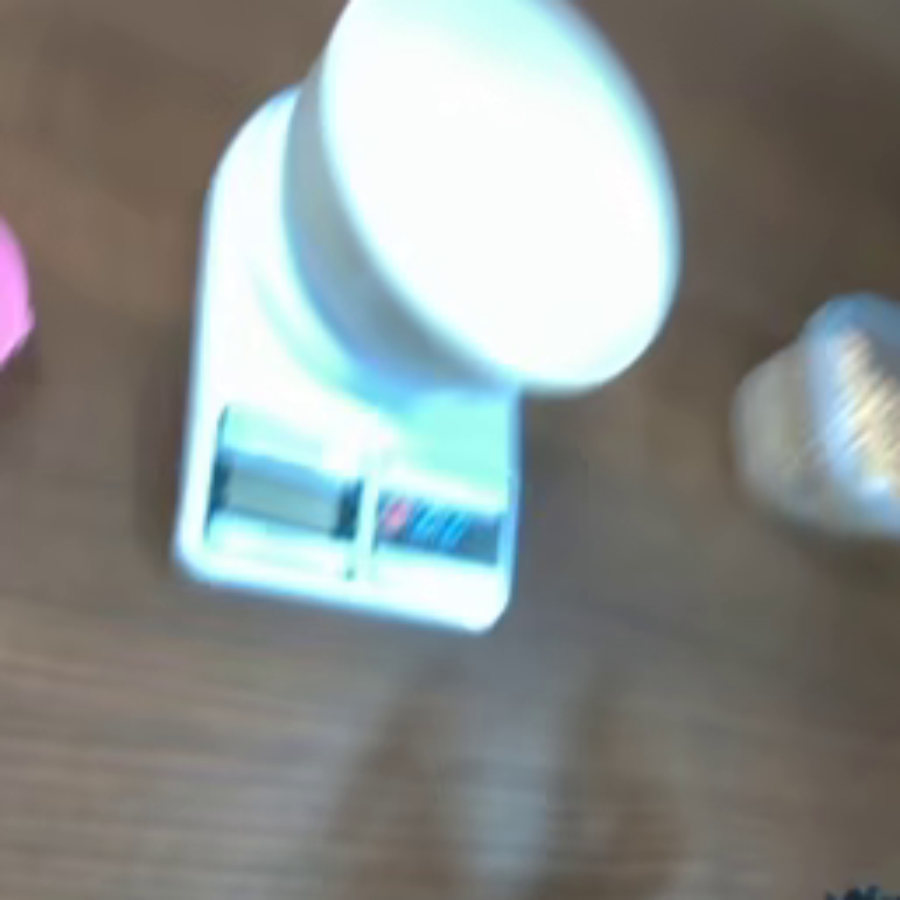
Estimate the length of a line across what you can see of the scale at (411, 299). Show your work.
Physical size: about 17.8 cm
Opposite edges: (204, 239), (658, 324)
Size in the image = sqrt((658 - 204)^2 + (324 - 239)^2) = 462 px
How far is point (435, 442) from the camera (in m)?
0.469
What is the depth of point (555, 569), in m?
0.524
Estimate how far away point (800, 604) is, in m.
0.622
